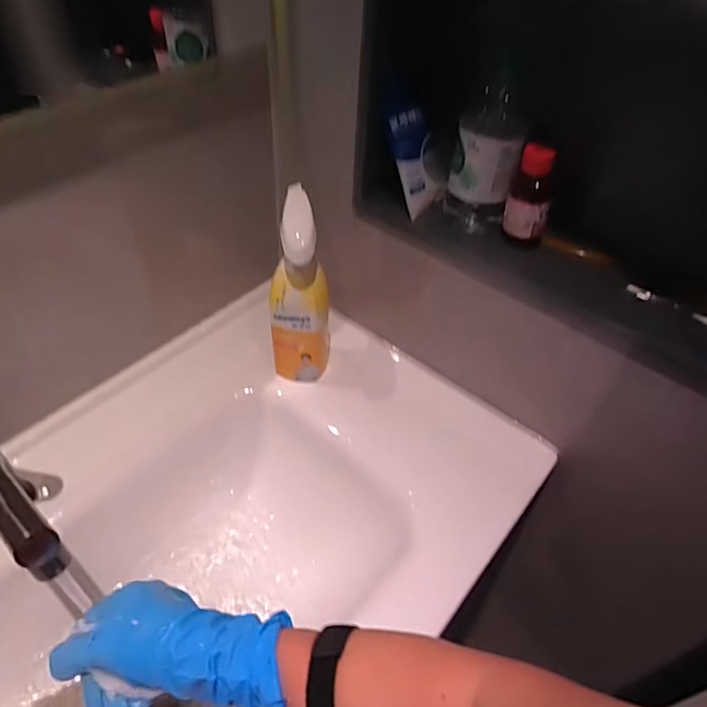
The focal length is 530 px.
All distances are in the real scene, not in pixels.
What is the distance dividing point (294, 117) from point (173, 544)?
0.540 meters

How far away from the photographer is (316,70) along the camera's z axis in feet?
1.993

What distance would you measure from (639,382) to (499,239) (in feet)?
0.705

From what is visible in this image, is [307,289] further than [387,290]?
No

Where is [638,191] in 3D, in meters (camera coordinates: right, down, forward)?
(0.325, -0.185, 0.606)

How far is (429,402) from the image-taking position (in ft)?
2.209

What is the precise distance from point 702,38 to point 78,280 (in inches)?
34.97

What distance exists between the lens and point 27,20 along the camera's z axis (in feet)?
3.313

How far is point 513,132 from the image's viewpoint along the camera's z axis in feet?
1.767

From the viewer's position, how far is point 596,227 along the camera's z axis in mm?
673

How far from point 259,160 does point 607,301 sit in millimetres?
483

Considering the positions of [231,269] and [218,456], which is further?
[231,269]

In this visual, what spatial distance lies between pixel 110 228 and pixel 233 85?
0.994 feet

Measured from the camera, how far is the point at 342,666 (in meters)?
0.342

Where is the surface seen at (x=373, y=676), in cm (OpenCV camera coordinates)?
(1.3, 19.9, 32.8)

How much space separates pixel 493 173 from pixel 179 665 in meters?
0.512

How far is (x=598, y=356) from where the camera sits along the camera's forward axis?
578 mm

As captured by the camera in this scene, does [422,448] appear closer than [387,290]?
Yes

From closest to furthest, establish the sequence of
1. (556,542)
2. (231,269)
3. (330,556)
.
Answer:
(330,556), (556,542), (231,269)

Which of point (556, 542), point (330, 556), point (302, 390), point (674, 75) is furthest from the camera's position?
point (556, 542)

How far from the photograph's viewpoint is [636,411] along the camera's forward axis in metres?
0.578

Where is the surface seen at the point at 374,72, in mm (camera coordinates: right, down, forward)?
(21, -283, 534)

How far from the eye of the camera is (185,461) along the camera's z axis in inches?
26.51
